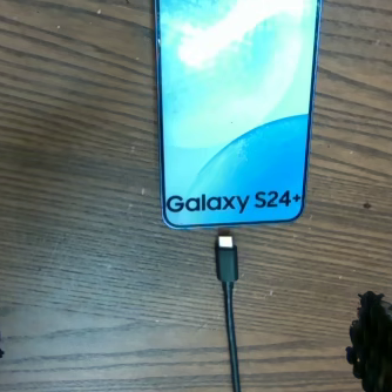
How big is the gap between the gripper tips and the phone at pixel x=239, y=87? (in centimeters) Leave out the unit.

11.9

